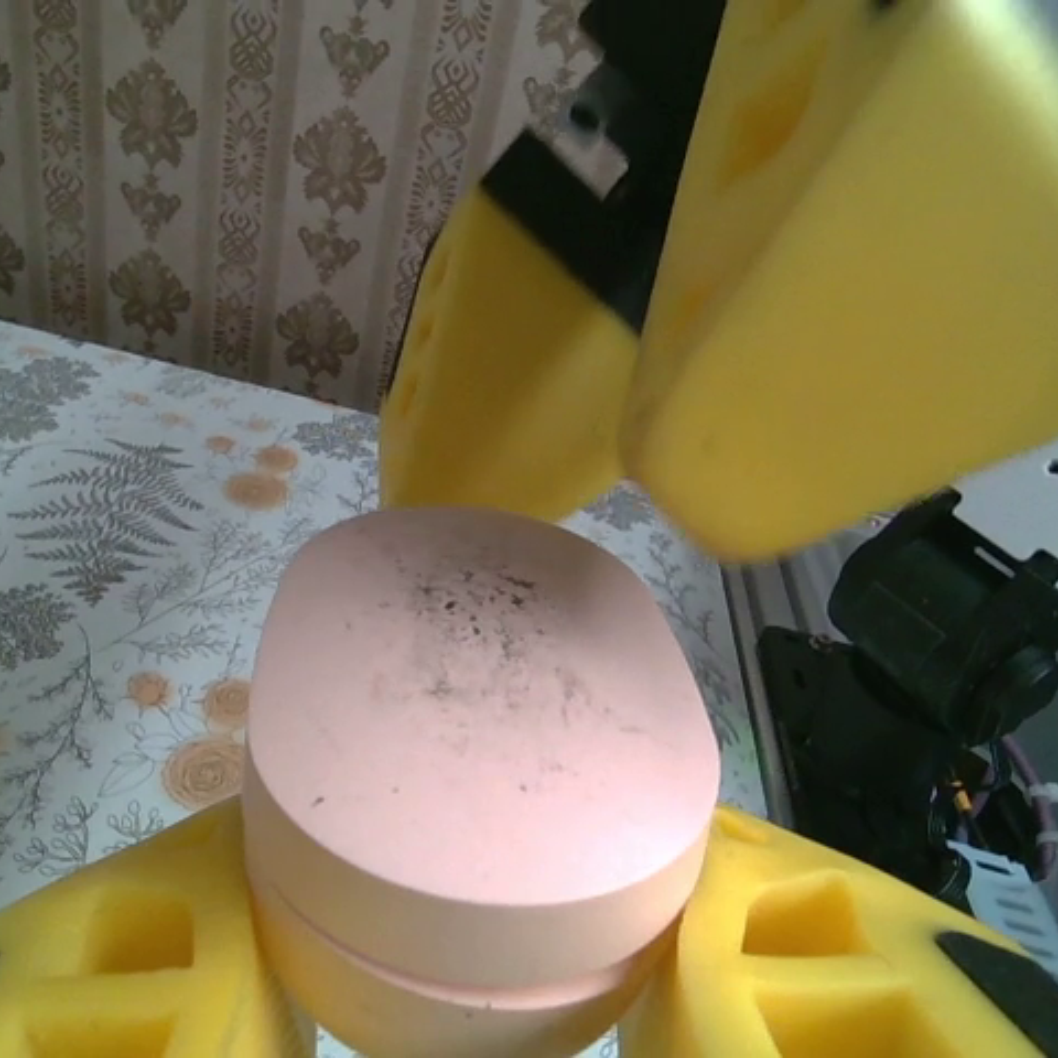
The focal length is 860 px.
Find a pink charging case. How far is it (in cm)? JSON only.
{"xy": [479, 776], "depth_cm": 6.1}
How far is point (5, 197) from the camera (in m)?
0.67
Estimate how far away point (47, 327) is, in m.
0.73
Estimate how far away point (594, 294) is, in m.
0.14
